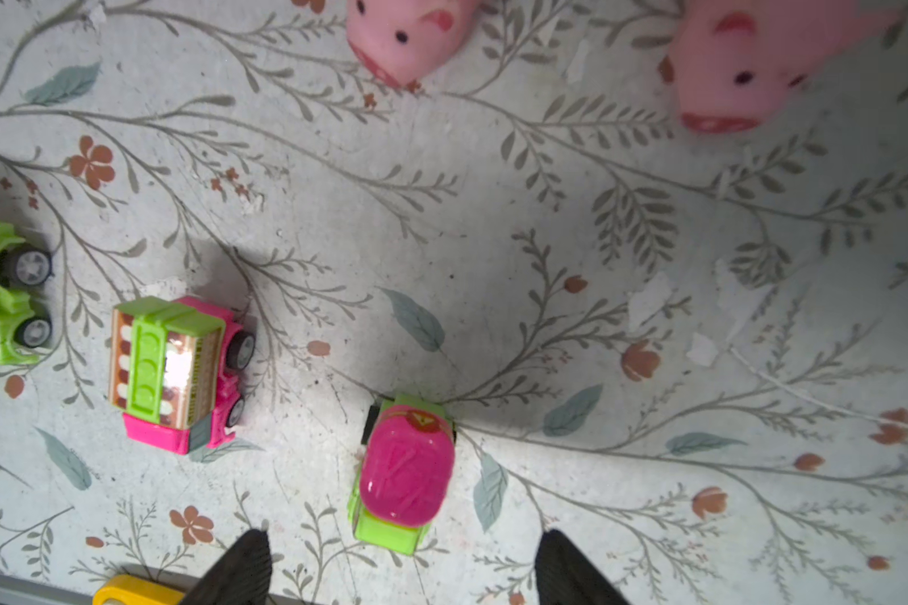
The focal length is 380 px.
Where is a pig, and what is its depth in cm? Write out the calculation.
Pixel: (407, 36)
Edge pixels: (349, 44), (461, 44)
Size in pixels = 461 - 349 = 112 px
Real size: about 2.8 cm
Depth = focal length * real size / size in pixels = 380 * 2.8 / 112 = 9.5 cm
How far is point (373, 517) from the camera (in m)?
0.11
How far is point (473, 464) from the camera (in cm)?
14.0
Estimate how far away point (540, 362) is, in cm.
12.7
